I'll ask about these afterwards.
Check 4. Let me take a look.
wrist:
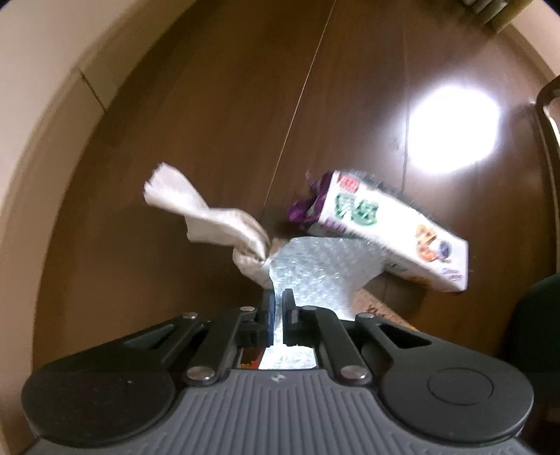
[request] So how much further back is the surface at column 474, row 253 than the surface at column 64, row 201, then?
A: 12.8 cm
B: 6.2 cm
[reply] B
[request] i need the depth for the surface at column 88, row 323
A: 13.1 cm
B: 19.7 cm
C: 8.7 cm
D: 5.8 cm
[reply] B
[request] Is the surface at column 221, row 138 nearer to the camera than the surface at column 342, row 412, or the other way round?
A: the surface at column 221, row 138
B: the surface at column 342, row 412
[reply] B
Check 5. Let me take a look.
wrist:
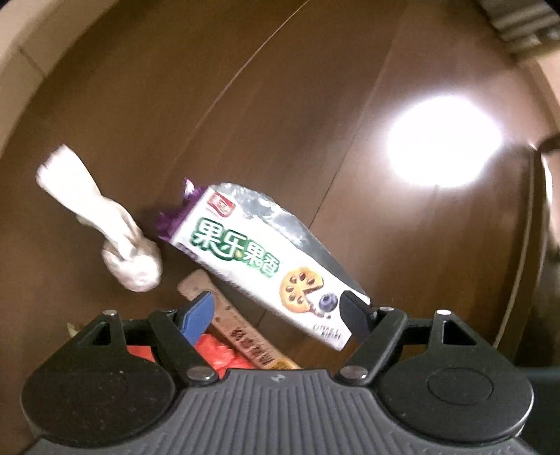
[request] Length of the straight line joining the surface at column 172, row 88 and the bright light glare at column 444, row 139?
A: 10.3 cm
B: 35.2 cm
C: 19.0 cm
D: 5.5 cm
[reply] B
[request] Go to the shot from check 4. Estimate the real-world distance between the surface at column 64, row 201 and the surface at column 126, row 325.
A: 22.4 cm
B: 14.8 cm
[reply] B
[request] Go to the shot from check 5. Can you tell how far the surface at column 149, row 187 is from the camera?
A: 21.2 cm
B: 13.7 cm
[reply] A
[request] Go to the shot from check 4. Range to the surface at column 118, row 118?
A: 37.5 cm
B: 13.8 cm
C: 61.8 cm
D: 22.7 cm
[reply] D
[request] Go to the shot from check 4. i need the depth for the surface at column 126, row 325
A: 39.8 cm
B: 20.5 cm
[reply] B
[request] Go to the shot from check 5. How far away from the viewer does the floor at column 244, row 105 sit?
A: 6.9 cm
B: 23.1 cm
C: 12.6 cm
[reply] B
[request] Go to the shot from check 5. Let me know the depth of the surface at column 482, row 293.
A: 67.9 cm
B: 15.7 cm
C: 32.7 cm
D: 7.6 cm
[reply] C
